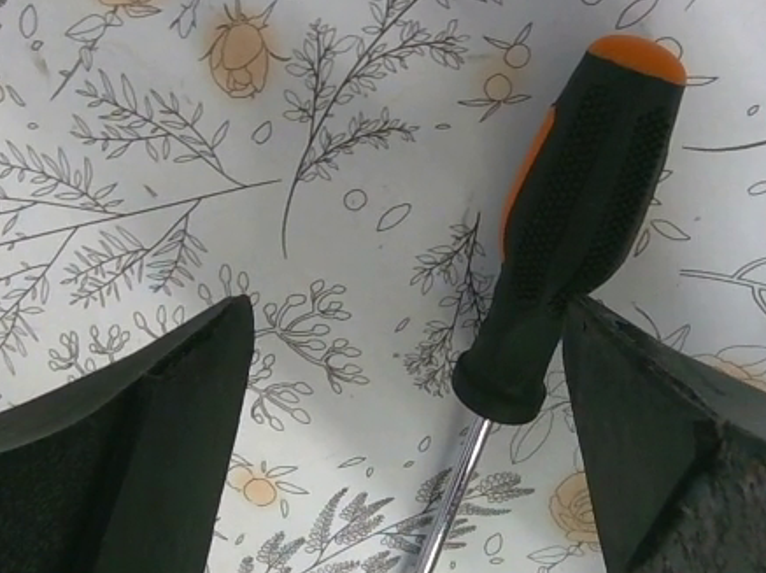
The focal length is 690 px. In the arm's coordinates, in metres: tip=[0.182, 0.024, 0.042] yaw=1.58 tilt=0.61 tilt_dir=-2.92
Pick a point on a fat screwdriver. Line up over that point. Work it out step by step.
Fat screwdriver: at (575, 204)
Going straight down, the gripper lands at: (429, 258)
Gap right in the image ≈ 0.035 m
Gap up in the image ≈ 0.024 m
Image right, in the arm's axes = (cos(yaw), sin(yaw)) = (cos(1.58), sin(1.58)) = (-0.009, 1.000)
Image up, in the arm's axes = (-sin(yaw), cos(yaw)) = (-1.000, -0.009)
Move = gap right · image right + gap up · image up = 0.035 · (-0.009, 1.000) + 0.024 · (-1.000, -0.009) = (-0.024, 0.035) m
Target = tip + move = (0.182, 0.024) + (-0.024, 0.035) = (0.158, 0.059) m
Distance to move = √((-0.024)² + 0.035²) = 0.042 m
Lined up before the move (within 0.02 m)? 0.042 ≥ 0.02, so no
